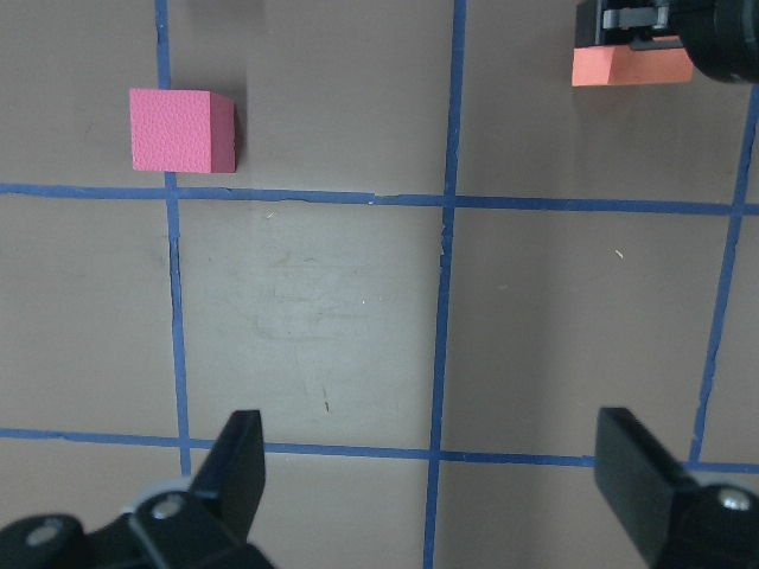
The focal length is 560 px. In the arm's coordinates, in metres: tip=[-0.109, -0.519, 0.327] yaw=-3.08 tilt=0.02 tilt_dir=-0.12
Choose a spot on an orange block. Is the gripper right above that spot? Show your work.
Orange block: at (601, 64)
Where the gripper would land: (420, 251)
Offset right in the picture ≈ 0.131 m
Offset up in the picture ≈ 0.141 m
Picture right, in the arm's axes = (cos(yaw), sin(yaw)) = (cos(-3.08), sin(-3.08)) = (-0.998, -0.062)
Picture up, in the arm's axes = (-sin(yaw), cos(yaw)) = (0.062, -0.998)
Move = offset right · picture right + offset up · picture up = 0.131 · (-0.998, -0.062) + 0.141 · (0.062, -0.998) = (-0.122, -0.149) m
Goal = tip + move = (-0.109, -0.519) + (-0.122, -0.149) = (-0.231, -0.668) m
Length of the move = √((-0.122)² + (-0.149)²) = 0.193 m
Lined up (within 0.02 m)? 0.193 ≥ 0.02, so no
